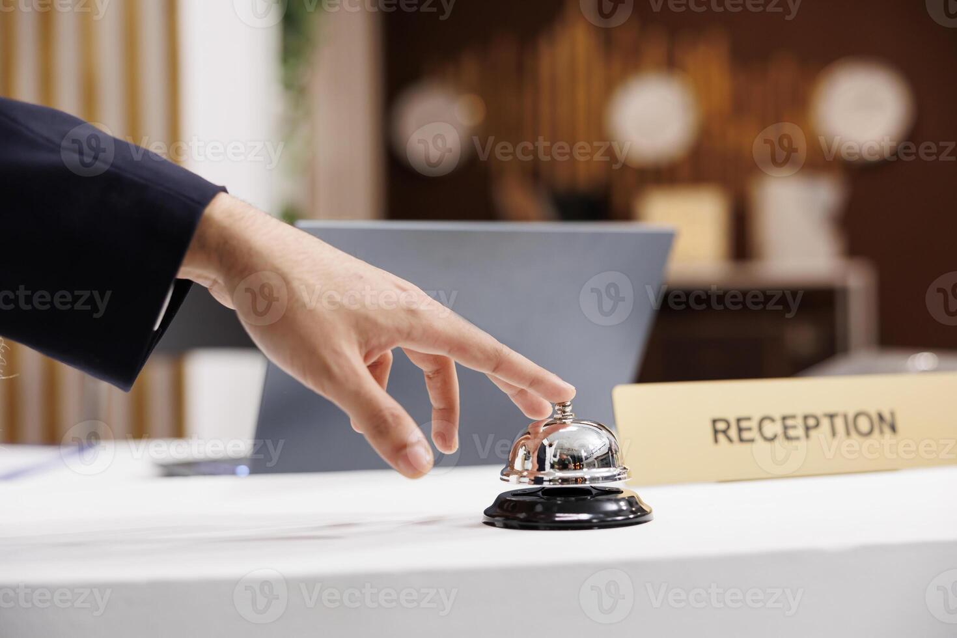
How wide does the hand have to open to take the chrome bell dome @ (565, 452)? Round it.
Approx. 6 cm
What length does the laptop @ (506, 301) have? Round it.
Approx. 31 cm
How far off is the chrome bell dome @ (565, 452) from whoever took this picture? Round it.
Approx. 75 cm
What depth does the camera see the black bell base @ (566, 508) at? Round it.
Approx. 76 cm
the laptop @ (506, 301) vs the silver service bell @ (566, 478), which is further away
The laptop
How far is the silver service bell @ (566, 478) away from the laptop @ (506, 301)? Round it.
Approx. 25 cm
